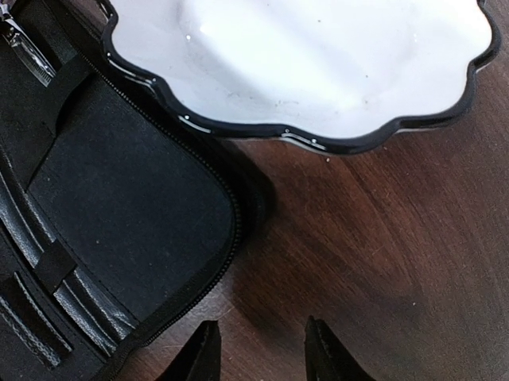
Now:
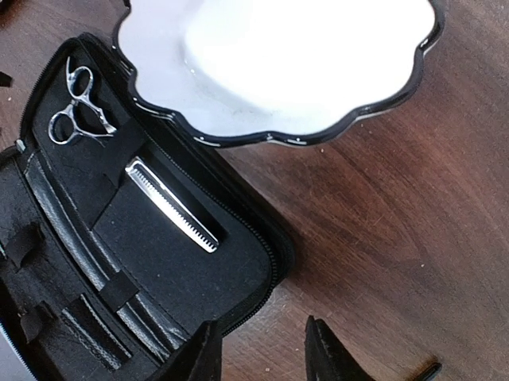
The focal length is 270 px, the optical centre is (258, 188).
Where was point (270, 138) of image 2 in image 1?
[286, 135]
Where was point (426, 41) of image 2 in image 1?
[480, 59]
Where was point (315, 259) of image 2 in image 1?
[298, 287]
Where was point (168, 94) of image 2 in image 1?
[151, 55]
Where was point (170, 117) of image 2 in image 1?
[149, 83]
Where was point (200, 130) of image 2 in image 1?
[187, 107]
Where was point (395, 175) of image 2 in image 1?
[404, 201]
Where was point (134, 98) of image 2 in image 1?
[108, 53]
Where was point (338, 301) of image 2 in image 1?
hidden
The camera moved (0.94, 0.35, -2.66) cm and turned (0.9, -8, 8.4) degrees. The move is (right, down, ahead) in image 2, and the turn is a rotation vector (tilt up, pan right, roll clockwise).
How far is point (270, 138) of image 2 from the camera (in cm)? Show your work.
In image 1: (286, 135)
Lens distortion: small
With the camera's turn undone = (286, 135) rotated by (-0.9, 8, -8.4) degrees = (317, 132)
Shift in x = 317 − 270 = 47 px
Pixels from centre = 317 − 258 = 59 px
Depth = (focal length × move right − pixels from centre × move ahead) ÷ shift = (270 × 0.94 − 59 × (-2.66)) ÷ 47 = (253.8 − (-156.94)) ÷ 47 = 410.74 ÷ 47 = 8.7 cm
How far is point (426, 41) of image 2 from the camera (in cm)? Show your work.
In image 1: (480, 59)
Lens distortion: too large to triangulate
Depth by eye ≈ 7.5 cm
